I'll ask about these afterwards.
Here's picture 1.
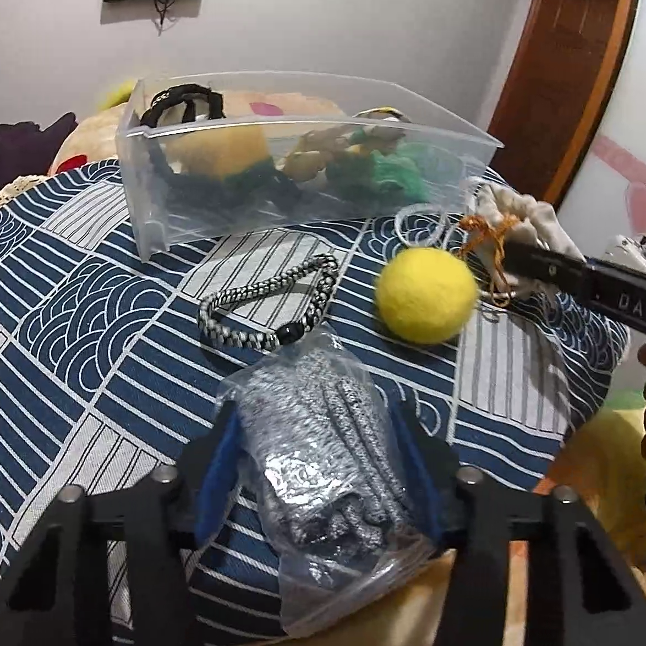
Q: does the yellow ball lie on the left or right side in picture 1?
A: Right
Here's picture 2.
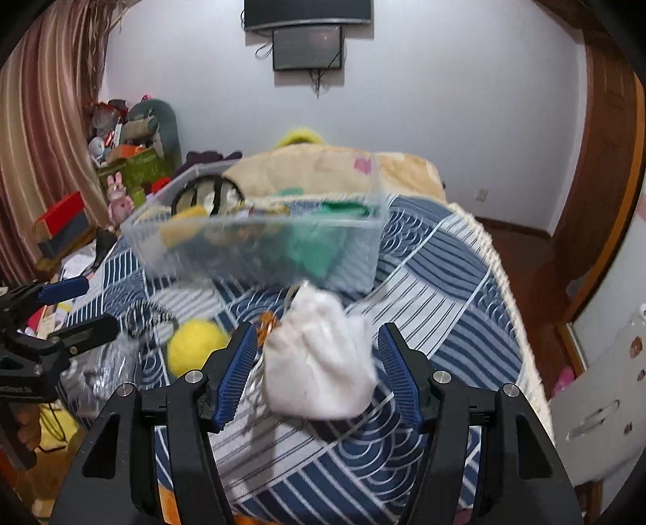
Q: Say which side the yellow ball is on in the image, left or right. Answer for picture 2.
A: Left
